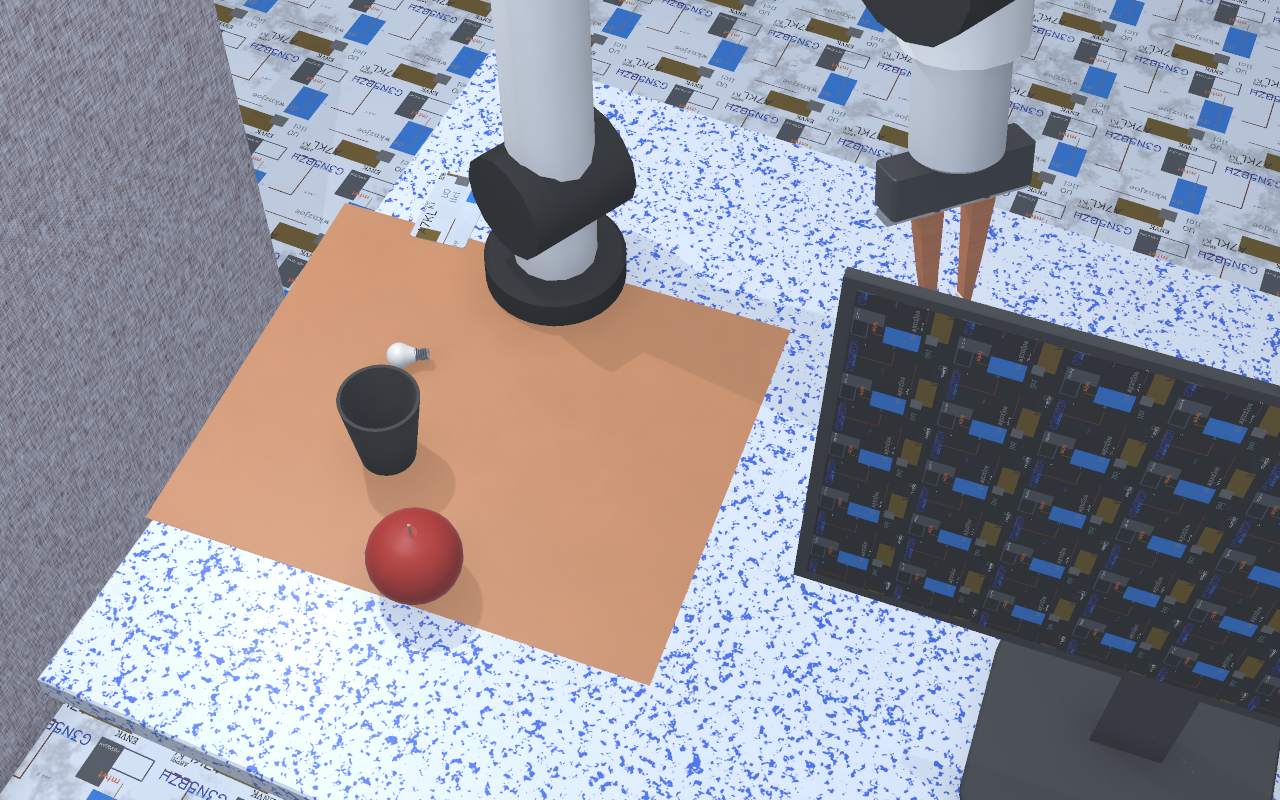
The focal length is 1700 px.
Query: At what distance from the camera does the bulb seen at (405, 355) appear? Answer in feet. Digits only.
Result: 4.8
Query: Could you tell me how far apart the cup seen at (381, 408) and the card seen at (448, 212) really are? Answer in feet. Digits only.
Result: 0.8
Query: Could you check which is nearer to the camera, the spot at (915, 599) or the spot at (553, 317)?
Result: spot at (915, 599)
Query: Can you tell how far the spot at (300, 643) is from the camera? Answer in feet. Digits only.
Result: 4.4
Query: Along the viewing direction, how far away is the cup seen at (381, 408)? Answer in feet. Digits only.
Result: 4.7
